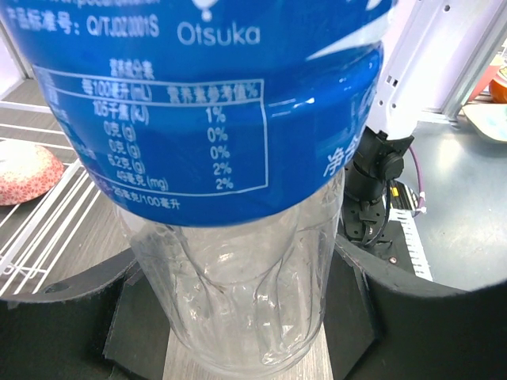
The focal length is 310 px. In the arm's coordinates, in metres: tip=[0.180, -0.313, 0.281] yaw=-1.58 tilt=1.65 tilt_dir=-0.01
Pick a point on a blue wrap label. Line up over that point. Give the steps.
Blue wrap label: at (208, 112)
Where the gripper would land: (241, 375)
Gap right in the picture ≈ -0.009 m
Gap up in the picture ≈ -0.049 m (measured parallel to the ground, though from here the point appears above the landing spot)
Picture right, in the arm's axes = (cos(yaw), sin(yaw)) = (cos(-1.58), sin(-1.58)) = (-0.009, -1.000)
Picture up, in the arm's axes = (-sin(yaw), cos(yaw)) = (1.000, -0.009)
Move = gap right × picture right + gap up × picture up = -0.009 × (-0.009, -1.000) + (-0.049) × (1.000, -0.009) = (-0.049, 0.009) m
New position = tip + move = (0.180, -0.313) + (-0.049, 0.009) = (0.131, -0.304) m
Distance to move = √((-0.049)² + 0.009²) = 0.050 m
Lined up to begin with (within 0.02 m)? 0.050 ≥ 0.02, so no
